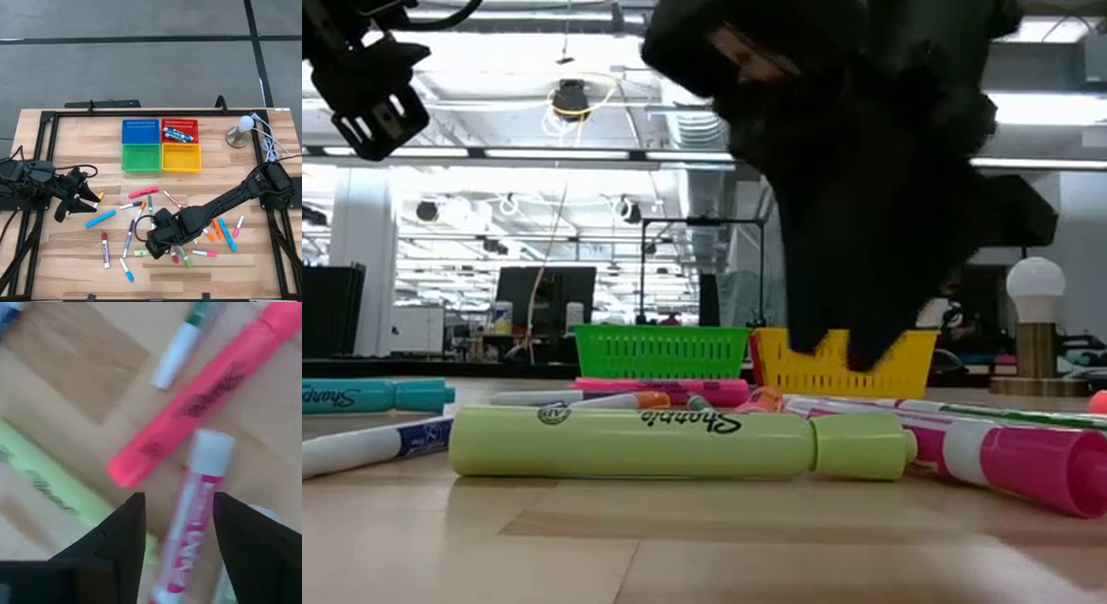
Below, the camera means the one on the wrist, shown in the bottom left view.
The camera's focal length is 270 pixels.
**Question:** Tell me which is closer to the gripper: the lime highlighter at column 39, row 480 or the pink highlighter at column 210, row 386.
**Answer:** the pink highlighter

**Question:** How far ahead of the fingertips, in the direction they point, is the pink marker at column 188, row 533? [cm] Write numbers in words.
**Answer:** one centimetre

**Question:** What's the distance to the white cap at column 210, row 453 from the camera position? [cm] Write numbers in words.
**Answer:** twelve centimetres

